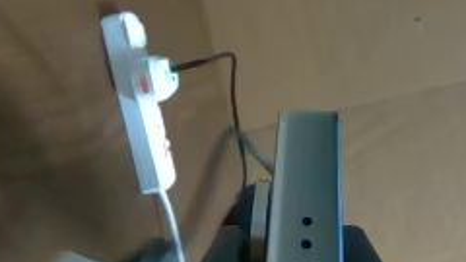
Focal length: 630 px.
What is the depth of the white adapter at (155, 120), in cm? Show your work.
Actual size ≈ 21.2 cm
Edge pixels: (129, 12), (172, 185)
Apparent size = √((172 - 129)² + (185 - 12)²) = 178 px
Depth = focal length × actual size / apparent size = 630 × 21.2 / 178 = 75.0 cm
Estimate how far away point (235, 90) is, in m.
1.16
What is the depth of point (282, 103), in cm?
114.6
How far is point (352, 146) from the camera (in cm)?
111.8
